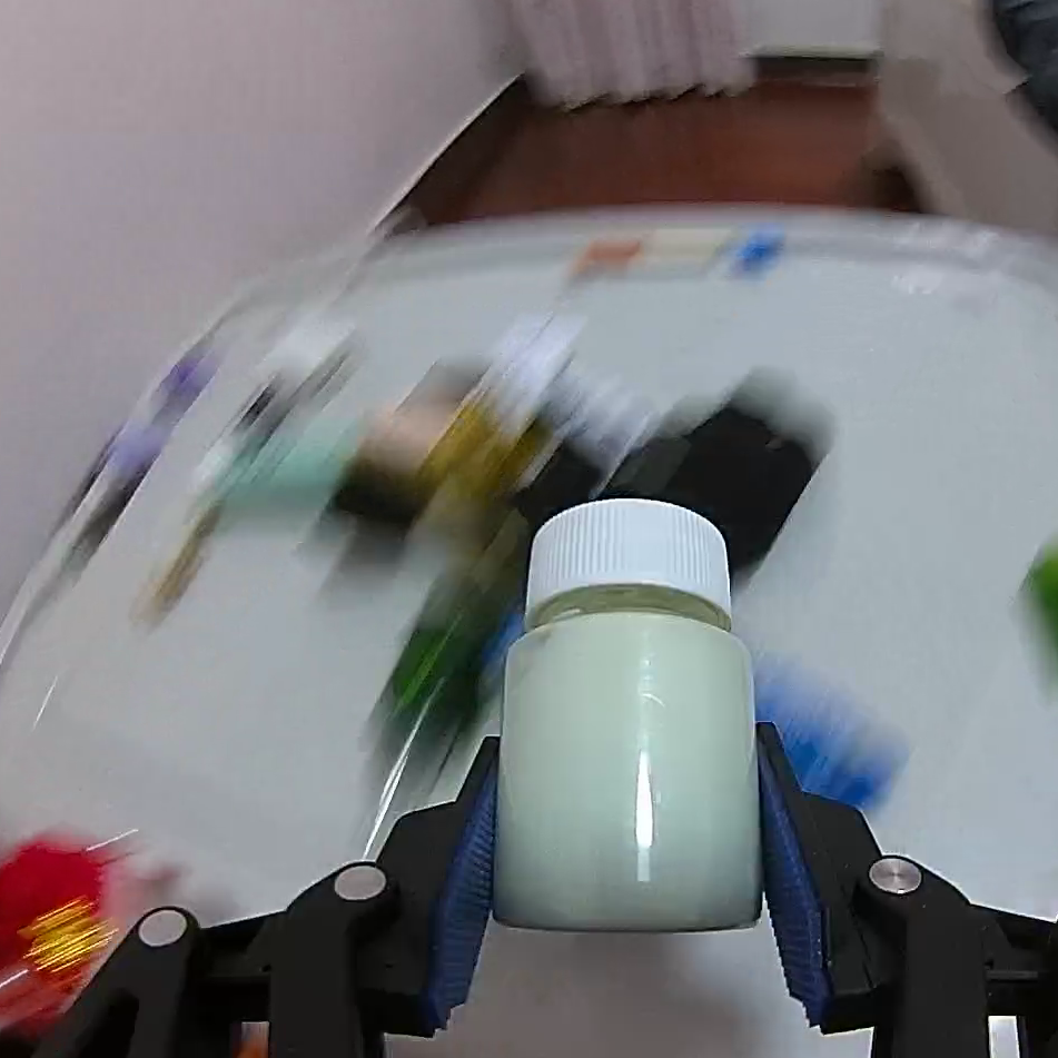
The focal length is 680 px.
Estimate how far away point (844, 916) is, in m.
0.070
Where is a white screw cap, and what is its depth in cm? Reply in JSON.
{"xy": [630, 552], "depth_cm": 10.4}
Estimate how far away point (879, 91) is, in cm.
104.1
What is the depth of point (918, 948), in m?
0.060
